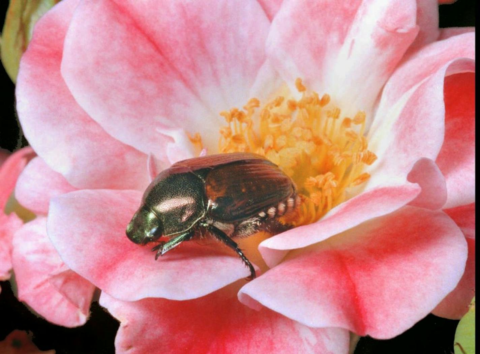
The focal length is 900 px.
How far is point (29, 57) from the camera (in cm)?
6.6
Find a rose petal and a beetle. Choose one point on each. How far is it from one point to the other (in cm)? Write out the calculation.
Rose petal: at (367, 275), depth ~ 5.6 cm
Beetle: at (214, 202), depth ~ 5.7 cm
Difference across the image ~ 1.1 cm
Depth difference = 5.7 - 5.6 = 0.1 cm
Distance = sqrt(difference across the image**2 + depth difference**2) = sqrt(1.1**2 + 0.1**2) = 1.1 cm
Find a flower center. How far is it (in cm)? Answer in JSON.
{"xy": [303, 147], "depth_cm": 7.3}
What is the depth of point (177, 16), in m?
0.068
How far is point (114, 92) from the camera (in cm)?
6.7
